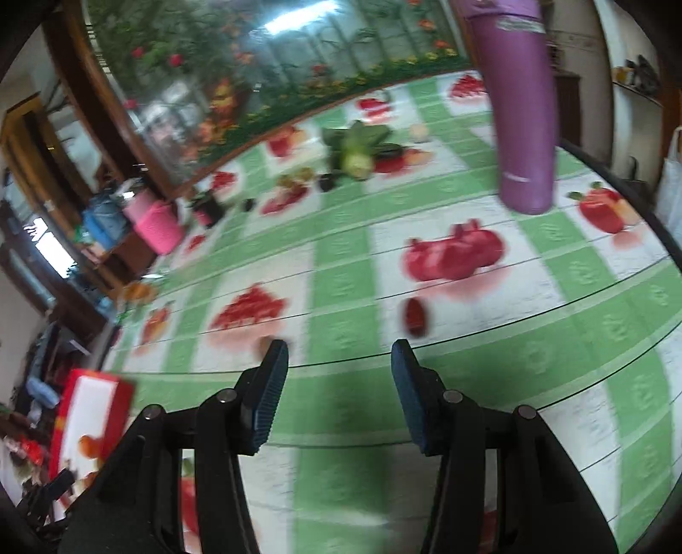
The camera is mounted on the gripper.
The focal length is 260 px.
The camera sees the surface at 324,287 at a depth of 229 mm.
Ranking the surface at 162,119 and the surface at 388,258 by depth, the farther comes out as the surface at 162,119.
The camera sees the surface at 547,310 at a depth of 133 mm.
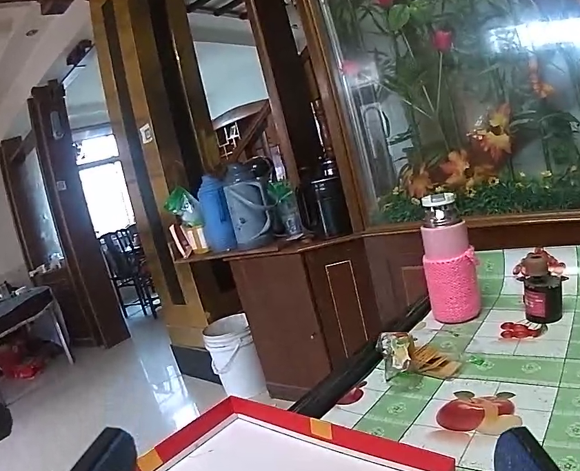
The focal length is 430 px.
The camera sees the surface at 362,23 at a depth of 1507 mm.
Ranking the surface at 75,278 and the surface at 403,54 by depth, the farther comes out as the surface at 75,278.
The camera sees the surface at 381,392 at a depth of 457 mm.
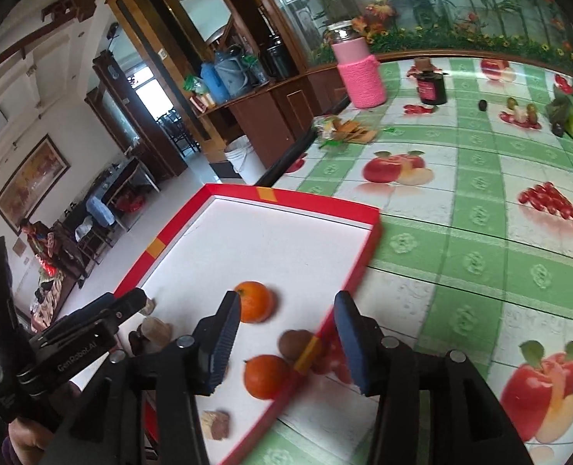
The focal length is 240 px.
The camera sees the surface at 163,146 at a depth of 3163 mm.
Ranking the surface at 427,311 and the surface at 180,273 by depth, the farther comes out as the surface at 180,273.
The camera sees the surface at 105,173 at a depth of 3308 mm.
